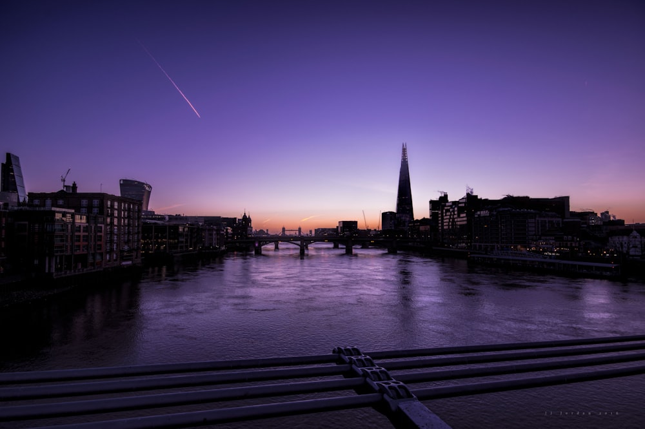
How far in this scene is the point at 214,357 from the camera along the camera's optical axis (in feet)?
88.7

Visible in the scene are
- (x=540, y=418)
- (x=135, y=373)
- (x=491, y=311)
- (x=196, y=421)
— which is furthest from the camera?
(x=491, y=311)

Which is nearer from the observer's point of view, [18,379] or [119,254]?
[18,379]

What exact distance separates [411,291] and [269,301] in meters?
23.8

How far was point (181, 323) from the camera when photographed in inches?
1492

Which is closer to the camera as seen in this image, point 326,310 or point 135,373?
point 135,373

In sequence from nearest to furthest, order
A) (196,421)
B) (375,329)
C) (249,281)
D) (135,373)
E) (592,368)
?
(196,421) → (135,373) → (592,368) → (375,329) → (249,281)

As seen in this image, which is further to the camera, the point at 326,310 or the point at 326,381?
the point at 326,310

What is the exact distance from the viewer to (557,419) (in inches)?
733

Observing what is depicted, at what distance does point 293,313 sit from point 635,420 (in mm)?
30772

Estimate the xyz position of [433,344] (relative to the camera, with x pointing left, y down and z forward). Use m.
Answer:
(-9.17, 10.77, 30.45)

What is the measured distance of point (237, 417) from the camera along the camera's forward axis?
6.11 metres

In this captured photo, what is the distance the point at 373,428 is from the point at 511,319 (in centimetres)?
2794

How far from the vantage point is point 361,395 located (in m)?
6.23

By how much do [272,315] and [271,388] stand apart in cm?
3599

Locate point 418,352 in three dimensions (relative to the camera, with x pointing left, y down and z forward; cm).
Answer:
(-244, 350, 936)

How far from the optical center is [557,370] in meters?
25.1

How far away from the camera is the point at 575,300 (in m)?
52.2

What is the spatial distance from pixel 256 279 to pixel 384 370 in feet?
234

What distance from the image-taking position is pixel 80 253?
65375 mm

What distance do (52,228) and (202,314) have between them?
35.3 metres

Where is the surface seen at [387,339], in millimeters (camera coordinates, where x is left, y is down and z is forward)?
(-5637, 10909, 32125)

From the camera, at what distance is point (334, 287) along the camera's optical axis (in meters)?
64.6
